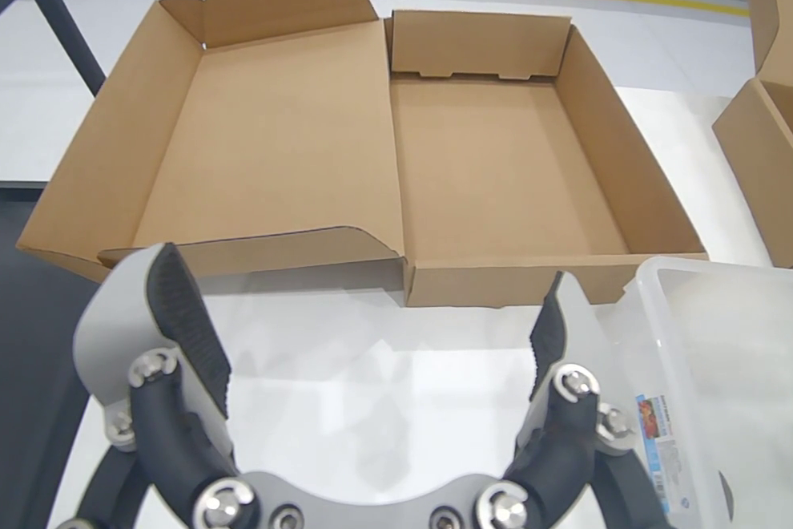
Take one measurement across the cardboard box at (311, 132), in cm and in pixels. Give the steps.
Physical span ≈ 46.0 cm
Opposite edges: (88, 114), (655, 160)
Apparent span = √((655 − 88)² + (160 − 114)²) = 569 px
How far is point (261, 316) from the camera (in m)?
0.299
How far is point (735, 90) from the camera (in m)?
1.142
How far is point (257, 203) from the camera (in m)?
0.300
